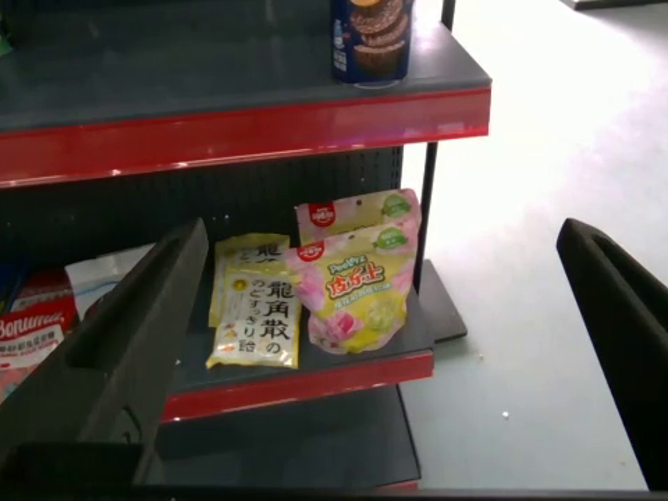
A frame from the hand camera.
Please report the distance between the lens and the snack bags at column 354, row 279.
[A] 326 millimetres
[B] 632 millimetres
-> B
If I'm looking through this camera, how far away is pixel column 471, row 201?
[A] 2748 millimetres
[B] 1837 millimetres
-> B
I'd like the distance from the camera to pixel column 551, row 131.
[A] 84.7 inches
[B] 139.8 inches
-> A
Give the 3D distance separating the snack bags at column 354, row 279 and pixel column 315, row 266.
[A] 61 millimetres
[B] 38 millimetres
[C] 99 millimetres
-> A
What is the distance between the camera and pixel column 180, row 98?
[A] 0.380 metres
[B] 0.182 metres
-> A
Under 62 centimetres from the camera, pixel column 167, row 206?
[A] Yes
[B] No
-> B
